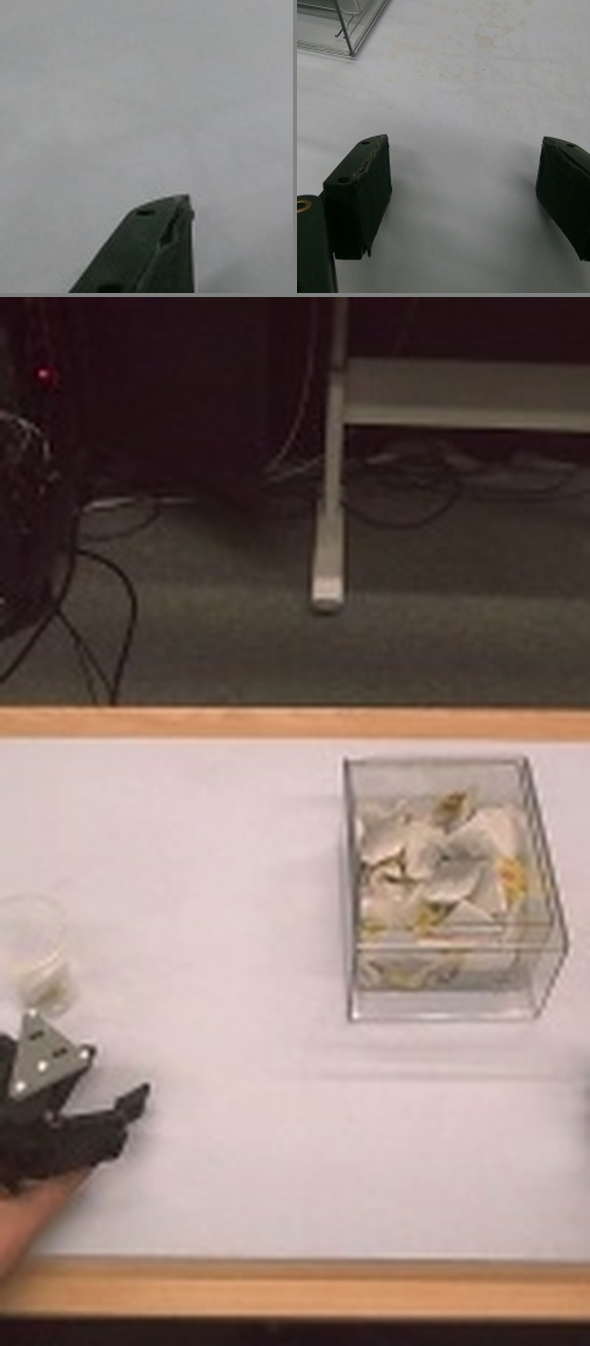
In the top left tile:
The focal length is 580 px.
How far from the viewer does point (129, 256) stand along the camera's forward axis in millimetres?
78

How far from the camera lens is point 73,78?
154mm

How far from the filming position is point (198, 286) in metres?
0.113

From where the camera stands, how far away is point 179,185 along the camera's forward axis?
129 mm

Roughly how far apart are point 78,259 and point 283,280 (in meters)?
0.042

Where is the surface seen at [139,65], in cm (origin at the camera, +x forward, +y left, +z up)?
(15.3, 0.1, 2.0)

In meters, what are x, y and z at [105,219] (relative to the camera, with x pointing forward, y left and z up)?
(0.127, 0.008, -0.016)

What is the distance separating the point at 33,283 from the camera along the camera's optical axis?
121mm

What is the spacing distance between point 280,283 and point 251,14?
0.079m

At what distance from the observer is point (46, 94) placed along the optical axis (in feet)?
0.500

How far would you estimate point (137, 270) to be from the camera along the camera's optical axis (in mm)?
74

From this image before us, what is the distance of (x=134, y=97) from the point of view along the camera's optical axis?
14.7 centimetres

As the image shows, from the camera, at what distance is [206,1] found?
164mm

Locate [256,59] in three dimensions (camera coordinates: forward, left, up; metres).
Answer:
(0.148, -0.028, 0.022)
